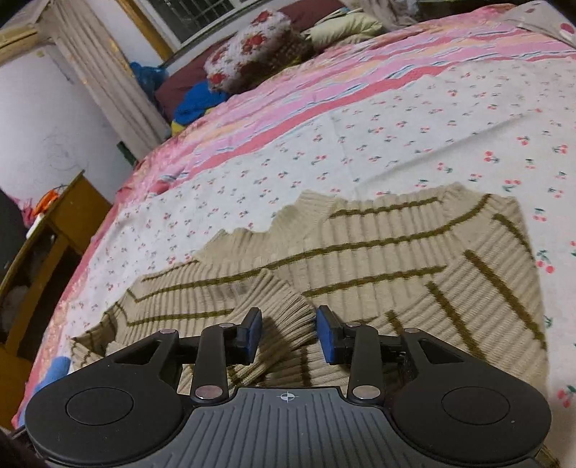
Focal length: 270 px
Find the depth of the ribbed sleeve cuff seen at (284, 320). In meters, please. Estimated at 0.140 m.
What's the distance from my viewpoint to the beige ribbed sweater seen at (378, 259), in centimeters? The beige ribbed sweater seen at (378, 259) sits about 16.1 cm away.
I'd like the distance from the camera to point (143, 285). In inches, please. About 11.0 in.
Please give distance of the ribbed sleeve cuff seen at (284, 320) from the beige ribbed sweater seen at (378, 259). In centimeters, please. Roughly 6.9 cm.
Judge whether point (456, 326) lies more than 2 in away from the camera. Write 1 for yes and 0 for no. 1
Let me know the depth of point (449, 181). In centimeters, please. Depth: 18.4 cm.
